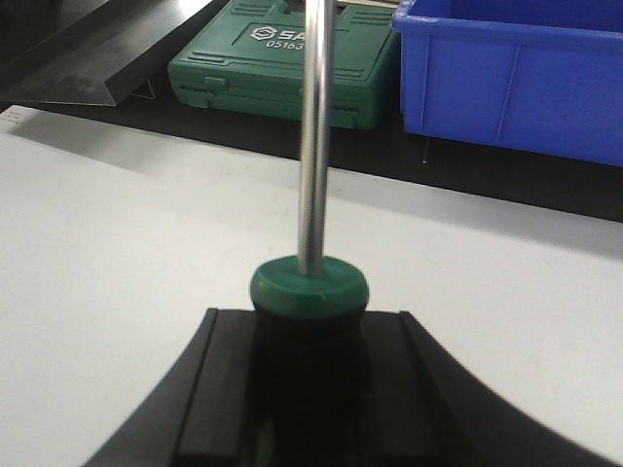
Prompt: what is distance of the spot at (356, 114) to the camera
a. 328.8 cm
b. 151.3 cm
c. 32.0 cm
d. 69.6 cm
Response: d. 69.6 cm

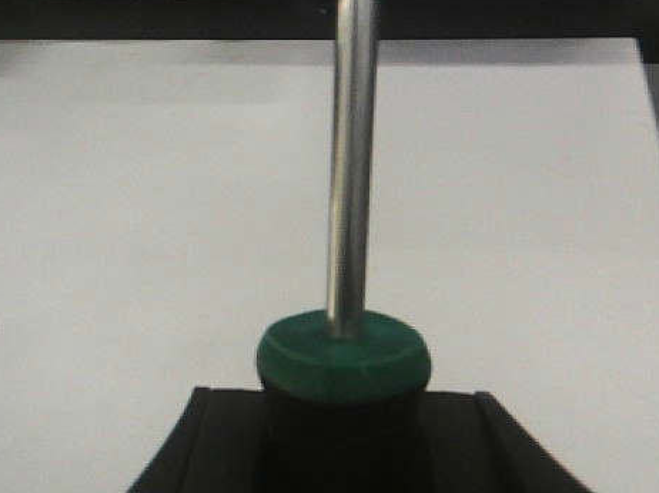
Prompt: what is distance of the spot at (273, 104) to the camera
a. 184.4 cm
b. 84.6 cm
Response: b. 84.6 cm

